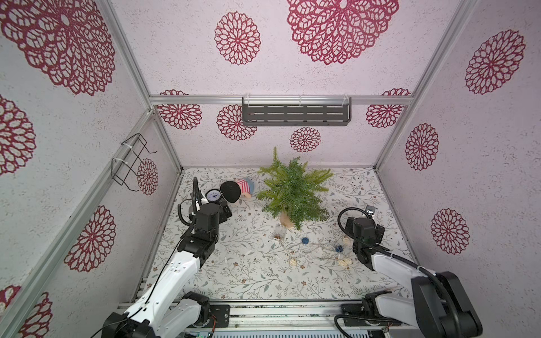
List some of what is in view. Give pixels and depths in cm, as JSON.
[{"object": "small green christmas tree", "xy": [294, 191], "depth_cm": 75.8}, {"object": "aluminium base rail", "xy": [253, 319], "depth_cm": 75.9}]
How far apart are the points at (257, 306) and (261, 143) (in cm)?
77.7
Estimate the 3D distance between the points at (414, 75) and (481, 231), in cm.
65.4
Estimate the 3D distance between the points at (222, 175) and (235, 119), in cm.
33.1
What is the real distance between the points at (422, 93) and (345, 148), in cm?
40.8
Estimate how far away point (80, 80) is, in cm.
62.1
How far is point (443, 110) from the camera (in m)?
0.814
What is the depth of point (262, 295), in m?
0.799
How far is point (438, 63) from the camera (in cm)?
81.8
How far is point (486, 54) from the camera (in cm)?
65.1
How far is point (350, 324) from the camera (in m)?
0.740
